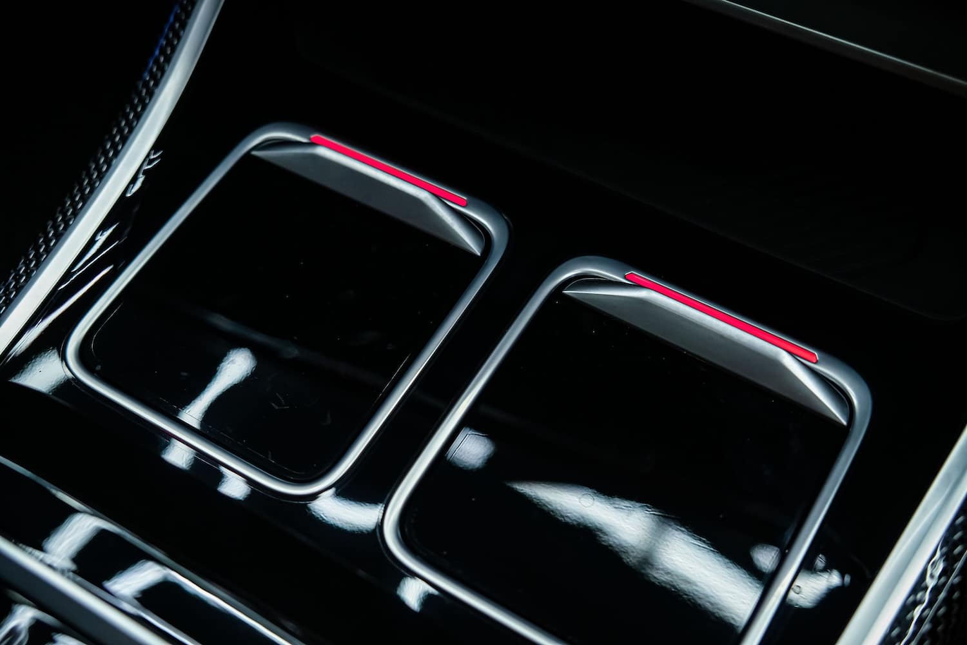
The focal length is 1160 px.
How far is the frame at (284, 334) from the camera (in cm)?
32.4
